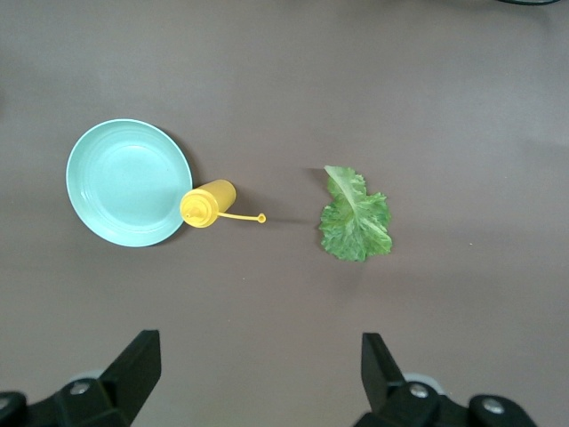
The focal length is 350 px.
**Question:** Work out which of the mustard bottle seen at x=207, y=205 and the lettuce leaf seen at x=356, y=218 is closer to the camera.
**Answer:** the mustard bottle

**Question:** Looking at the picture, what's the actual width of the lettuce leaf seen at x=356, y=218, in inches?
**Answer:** 4.2 inches

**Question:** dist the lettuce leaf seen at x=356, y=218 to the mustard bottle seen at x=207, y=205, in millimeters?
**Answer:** 239 millimeters

